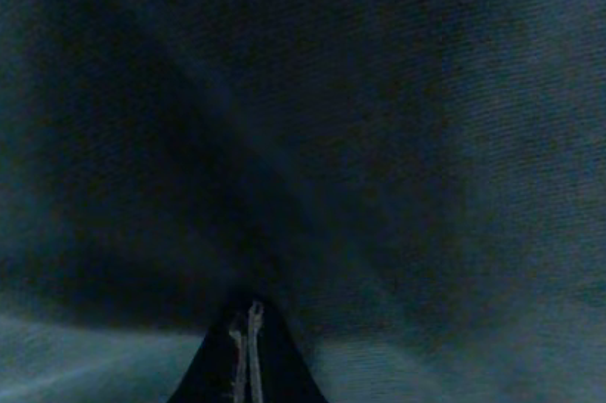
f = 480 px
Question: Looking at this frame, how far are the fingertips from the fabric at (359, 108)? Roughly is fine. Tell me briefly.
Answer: The gap from the gripper tips to the fabric at (359, 108) is around 5 centimeters.

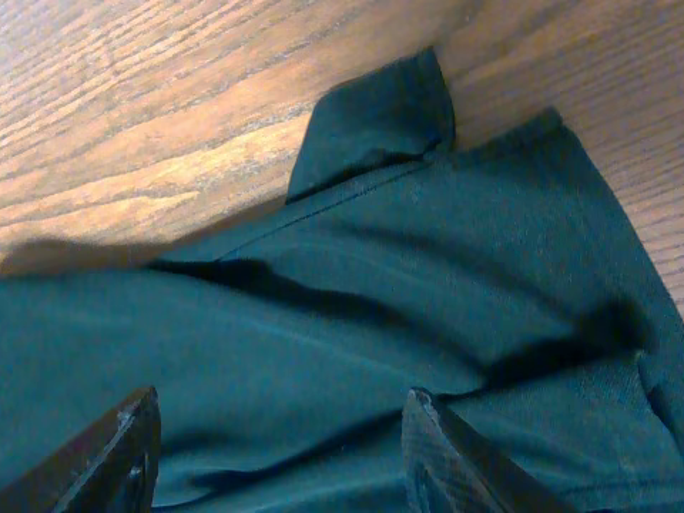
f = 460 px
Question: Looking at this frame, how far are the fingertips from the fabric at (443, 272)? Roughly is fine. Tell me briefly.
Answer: The gap from the gripper tips to the fabric at (443, 272) is around 13 centimeters.

